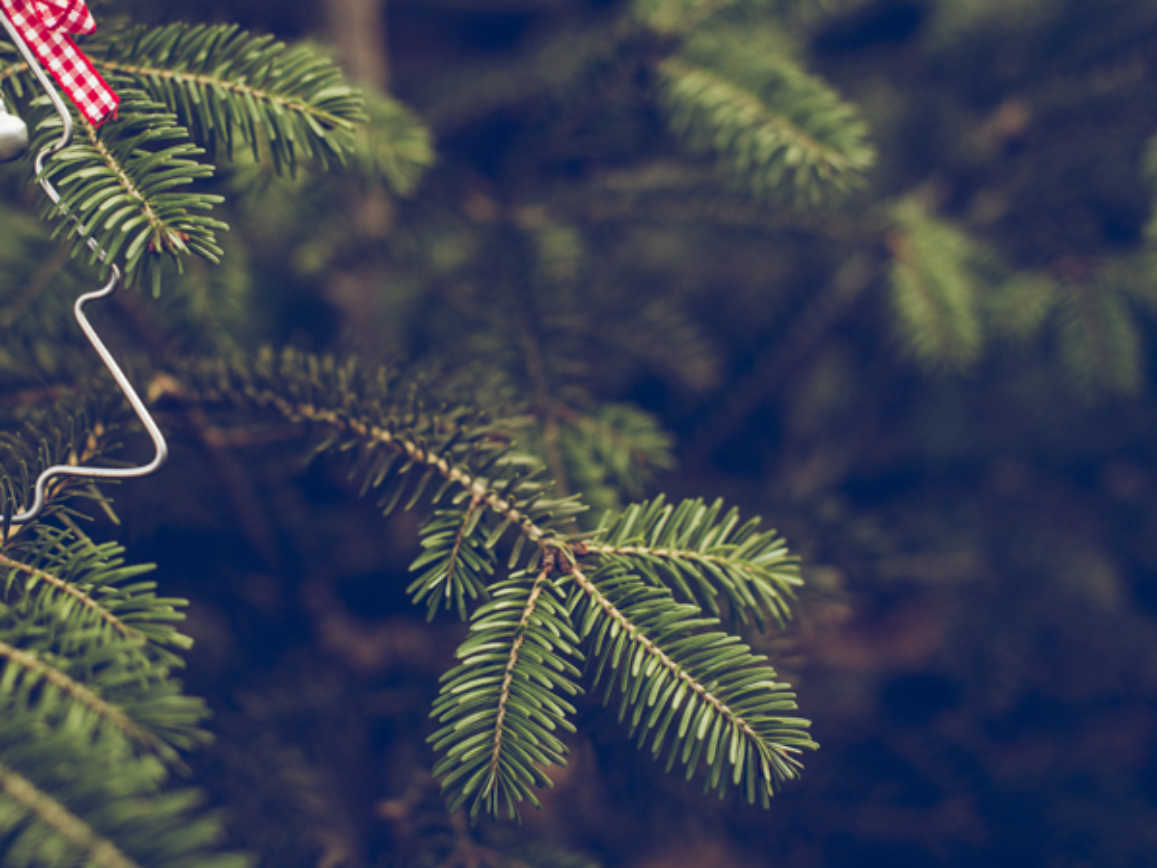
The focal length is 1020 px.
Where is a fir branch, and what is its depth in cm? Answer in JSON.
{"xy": [386, 434], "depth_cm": 24.4}
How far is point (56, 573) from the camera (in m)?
0.210
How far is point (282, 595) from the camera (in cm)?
35.0
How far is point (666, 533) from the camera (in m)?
0.230
